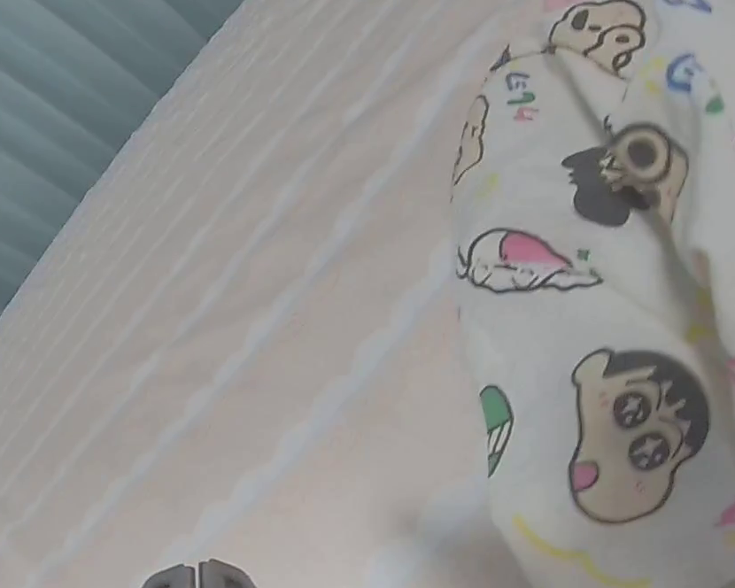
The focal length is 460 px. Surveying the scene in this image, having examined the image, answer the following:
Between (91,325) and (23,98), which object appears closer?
(91,325)

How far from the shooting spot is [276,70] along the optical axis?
49.6cm

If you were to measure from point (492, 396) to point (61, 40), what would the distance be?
129.3 centimetres

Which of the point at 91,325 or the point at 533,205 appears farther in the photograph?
the point at 91,325

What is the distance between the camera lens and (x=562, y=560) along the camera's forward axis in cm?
11.6

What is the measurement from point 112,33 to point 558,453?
1.328 metres

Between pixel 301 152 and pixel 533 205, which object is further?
pixel 301 152

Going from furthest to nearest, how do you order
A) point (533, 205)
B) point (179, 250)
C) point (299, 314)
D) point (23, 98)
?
point (23, 98) → point (179, 250) → point (299, 314) → point (533, 205)

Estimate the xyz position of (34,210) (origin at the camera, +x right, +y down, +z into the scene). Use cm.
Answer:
(-88.0, -25.4, 101.5)

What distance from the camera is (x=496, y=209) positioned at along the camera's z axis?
0.581 ft

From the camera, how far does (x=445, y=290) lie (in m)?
0.212

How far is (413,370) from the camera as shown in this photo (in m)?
0.198

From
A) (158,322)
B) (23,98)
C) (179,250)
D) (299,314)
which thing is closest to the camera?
(299,314)

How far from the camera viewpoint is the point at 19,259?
40.43 inches

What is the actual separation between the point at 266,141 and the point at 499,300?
12.12 inches

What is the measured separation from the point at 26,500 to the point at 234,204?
33.0 centimetres

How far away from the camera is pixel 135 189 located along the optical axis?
598 mm

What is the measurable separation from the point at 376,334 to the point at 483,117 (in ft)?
0.355

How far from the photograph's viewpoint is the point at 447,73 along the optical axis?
301 mm

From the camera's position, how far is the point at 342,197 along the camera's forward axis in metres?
0.292

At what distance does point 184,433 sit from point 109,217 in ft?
1.644

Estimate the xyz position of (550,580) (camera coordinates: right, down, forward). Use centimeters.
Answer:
(5.6, 7.5, 11.7)

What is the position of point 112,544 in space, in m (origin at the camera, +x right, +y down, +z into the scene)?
(-0.145, 0.155, 0.224)
